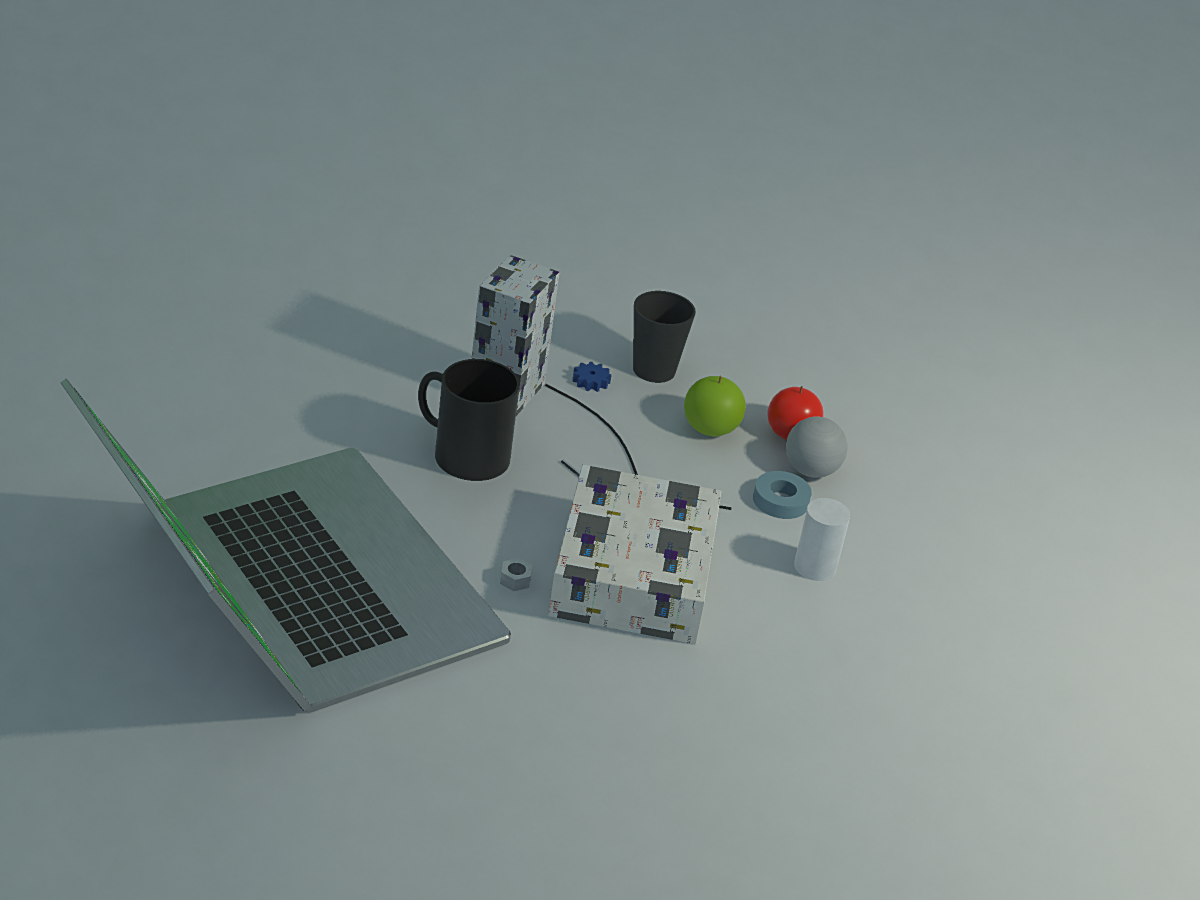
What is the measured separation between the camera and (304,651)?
6.609 feet

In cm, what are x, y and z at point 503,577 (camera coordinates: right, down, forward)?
(-10.5, 13.9, 214.6)

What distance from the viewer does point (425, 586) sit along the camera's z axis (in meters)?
2.12

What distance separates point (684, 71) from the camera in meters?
3.21

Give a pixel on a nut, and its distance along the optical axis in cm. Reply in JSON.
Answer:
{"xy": [519, 576], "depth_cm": 214.2}

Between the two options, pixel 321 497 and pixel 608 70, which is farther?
pixel 608 70

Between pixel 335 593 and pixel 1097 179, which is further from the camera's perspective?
pixel 1097 179

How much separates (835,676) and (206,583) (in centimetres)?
69.3

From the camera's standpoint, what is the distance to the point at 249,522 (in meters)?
2.16

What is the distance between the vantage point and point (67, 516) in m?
2.15

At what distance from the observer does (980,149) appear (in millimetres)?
3125

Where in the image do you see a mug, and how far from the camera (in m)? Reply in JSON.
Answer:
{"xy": [473, 418], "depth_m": 2.239}

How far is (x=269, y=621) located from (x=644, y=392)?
639 millimetres

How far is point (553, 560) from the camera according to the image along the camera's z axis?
219.7 cm

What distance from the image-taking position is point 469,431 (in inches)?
88.58

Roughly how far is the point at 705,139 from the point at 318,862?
1.55m

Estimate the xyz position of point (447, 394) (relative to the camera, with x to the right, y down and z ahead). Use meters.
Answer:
(-0.173, -0.063, 2.241)

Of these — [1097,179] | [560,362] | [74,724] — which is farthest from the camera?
[1097,179]

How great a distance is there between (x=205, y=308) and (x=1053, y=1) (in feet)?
6.13
